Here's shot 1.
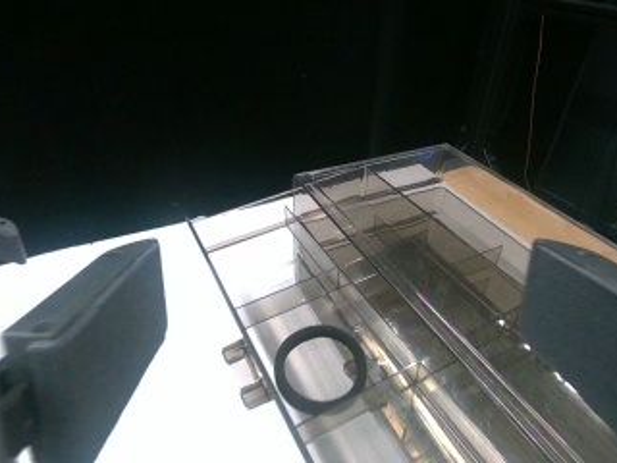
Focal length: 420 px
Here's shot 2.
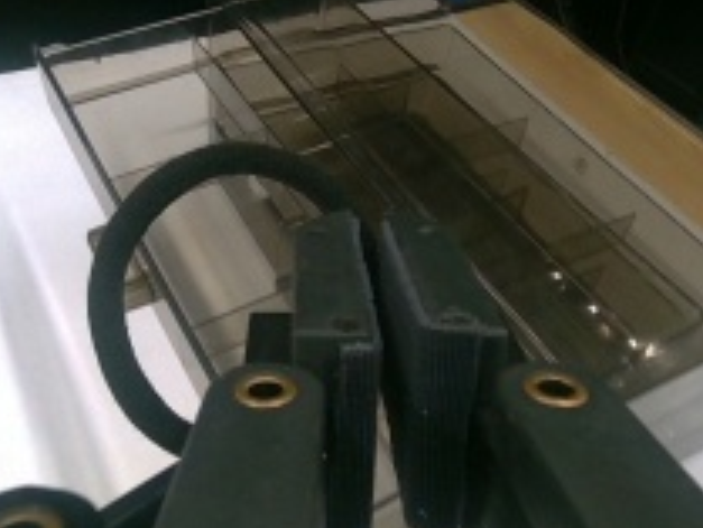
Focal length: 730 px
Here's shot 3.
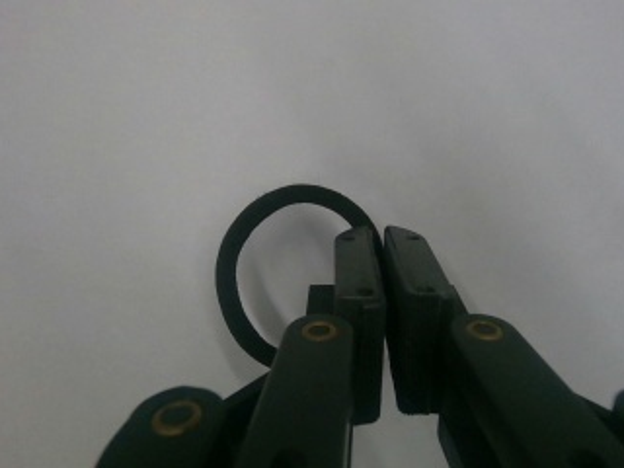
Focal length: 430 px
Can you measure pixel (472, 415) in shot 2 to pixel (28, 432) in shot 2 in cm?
about 24.2 cm
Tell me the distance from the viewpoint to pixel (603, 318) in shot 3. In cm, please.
about 12.3 cm
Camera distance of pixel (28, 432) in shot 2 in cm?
about 27.0 cm
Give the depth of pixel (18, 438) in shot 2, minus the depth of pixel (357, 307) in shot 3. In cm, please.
19.5 cm
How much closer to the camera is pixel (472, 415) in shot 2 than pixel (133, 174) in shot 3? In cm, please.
5.7 cm
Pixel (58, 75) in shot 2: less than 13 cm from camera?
nope
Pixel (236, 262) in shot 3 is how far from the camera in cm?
about 12.6 cm
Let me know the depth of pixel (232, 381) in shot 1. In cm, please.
about 28.2 cm
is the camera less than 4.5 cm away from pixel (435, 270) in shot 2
nope
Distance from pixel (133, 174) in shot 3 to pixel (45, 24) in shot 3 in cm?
about 6.2 cm
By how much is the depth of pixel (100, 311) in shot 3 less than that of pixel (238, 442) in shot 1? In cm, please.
12.4 cm
